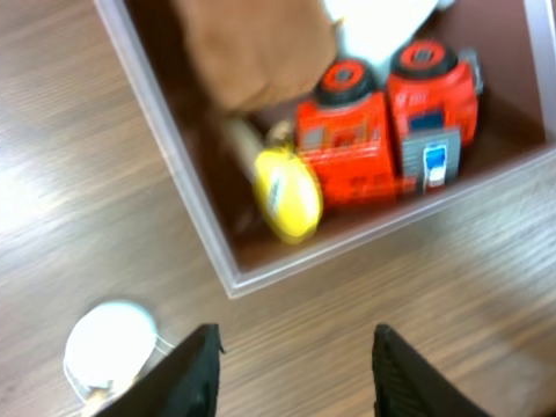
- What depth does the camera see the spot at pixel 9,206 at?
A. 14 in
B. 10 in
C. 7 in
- B.
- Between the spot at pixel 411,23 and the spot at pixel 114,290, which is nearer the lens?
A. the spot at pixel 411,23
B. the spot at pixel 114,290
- A.
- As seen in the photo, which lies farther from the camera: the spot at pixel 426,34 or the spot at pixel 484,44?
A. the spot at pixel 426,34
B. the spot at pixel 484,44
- A.
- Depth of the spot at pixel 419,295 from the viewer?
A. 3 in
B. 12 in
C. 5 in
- B.
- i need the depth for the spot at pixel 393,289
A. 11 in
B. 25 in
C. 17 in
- A.
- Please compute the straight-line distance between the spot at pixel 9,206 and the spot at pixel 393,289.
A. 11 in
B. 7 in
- A.
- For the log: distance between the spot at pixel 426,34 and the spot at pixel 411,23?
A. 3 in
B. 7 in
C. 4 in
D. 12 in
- A.
